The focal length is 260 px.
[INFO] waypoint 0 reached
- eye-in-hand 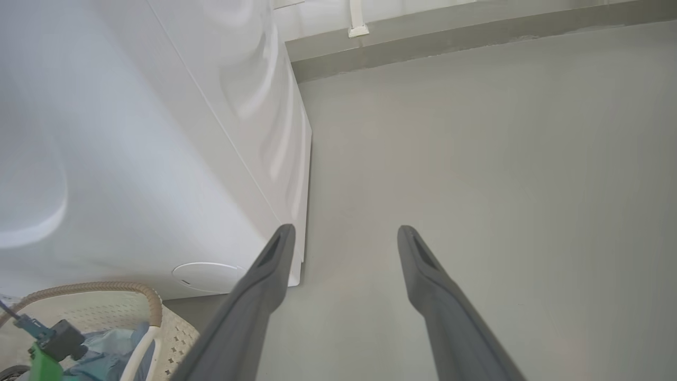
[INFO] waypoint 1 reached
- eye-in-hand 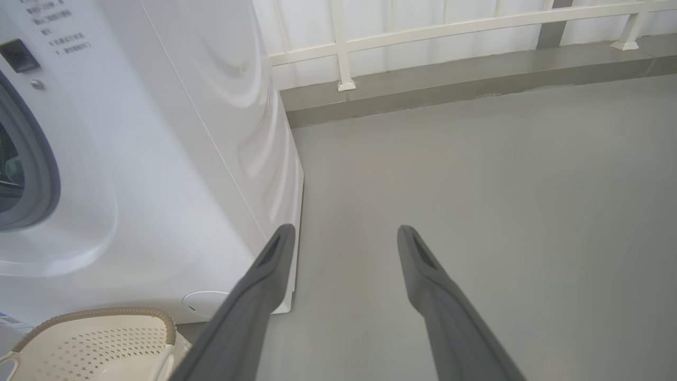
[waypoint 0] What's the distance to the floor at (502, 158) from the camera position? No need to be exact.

477 mm

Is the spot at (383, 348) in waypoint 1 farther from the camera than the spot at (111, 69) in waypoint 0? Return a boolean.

true

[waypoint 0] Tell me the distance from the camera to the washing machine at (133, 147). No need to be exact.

184 mm

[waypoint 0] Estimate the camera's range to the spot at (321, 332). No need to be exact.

355 mm

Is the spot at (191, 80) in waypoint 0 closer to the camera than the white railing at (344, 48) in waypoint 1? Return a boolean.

true

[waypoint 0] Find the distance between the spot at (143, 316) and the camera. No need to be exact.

353 mm

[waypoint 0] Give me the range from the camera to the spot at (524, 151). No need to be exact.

476 mm

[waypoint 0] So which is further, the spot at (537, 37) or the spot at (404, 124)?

the spot at (537, 37)

